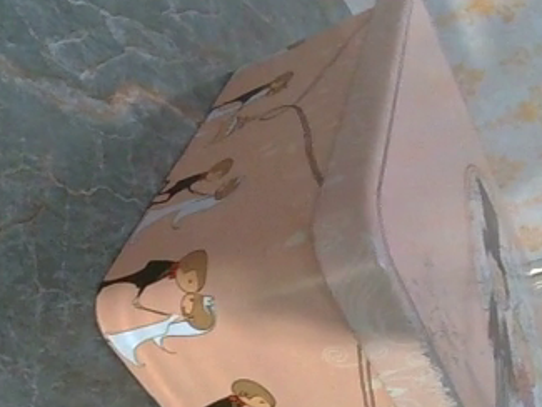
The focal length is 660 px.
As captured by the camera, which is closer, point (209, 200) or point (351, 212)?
point (351, 212)

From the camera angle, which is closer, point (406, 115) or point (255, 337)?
point (255, 337)

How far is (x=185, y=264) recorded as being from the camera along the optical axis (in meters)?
0.170

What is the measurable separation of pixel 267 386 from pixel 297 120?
0.083m

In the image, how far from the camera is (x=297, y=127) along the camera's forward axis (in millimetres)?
205

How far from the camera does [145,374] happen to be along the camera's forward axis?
185 mm

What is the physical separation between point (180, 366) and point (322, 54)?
13.3 centimetres

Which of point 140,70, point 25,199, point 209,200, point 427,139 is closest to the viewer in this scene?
point 25,199

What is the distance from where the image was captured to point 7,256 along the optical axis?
0.159 m

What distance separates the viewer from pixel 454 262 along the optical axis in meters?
0.202

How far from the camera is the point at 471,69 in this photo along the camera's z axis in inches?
24.20

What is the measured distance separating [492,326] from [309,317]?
10.0 cm

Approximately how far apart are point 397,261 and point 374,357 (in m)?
0.024

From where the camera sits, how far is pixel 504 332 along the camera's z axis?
0.242 m

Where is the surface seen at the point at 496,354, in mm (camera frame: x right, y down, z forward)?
(73, 49, 217)

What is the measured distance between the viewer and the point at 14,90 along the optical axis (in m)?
0.179

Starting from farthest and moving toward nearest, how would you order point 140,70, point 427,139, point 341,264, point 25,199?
point 140,70 > point 427,139 > point 25,199 > point 341,264

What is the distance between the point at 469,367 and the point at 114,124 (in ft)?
0.432

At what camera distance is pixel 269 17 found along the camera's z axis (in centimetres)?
36.8

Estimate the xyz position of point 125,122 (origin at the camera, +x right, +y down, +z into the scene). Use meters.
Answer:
(-0.049, -0.027, 0.221)

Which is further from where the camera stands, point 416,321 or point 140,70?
point 140,70

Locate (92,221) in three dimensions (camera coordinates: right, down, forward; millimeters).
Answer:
(-53, 5, 191)

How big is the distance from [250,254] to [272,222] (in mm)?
10
